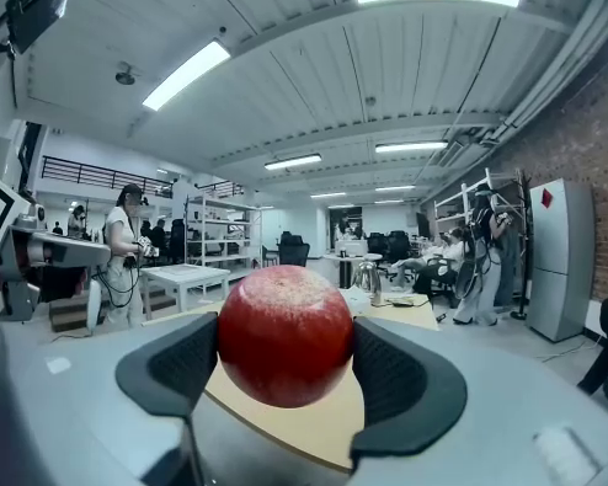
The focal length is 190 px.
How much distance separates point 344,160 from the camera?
4.215 metres

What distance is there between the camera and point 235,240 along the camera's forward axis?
4.014 meters

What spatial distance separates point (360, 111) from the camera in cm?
229.6

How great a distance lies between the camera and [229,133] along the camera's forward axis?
106.13 inches

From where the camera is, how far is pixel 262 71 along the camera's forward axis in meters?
1.518

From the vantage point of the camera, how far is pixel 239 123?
2.463 meters

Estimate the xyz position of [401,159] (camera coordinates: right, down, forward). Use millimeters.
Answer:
(2416, -1989, 4044)

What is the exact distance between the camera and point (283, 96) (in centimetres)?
195.9

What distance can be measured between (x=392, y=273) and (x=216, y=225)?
4524 millimetres

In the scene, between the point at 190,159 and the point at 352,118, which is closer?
the point at 352,118

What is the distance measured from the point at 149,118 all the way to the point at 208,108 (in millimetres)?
837

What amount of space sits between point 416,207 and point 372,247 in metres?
1.927

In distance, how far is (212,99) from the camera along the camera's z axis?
5.956 ft

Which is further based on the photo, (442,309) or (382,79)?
(442,309)

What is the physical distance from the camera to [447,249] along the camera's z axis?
8.591ft

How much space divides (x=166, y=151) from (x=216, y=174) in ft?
4.694

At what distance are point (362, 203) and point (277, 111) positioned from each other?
395.2cm

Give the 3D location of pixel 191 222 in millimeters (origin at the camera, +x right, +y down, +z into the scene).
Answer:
(-2280, -403, 3365)

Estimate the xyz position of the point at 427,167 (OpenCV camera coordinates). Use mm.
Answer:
(3165, -1834, 4087)

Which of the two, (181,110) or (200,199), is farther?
(200,199)

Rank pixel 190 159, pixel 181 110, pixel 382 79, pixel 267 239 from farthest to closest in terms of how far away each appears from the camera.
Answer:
pixel 267 239, pixel 190 159, pixel 181 110, pixel 382 79

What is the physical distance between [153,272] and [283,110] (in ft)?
8.488

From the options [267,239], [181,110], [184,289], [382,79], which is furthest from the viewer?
[267,239]
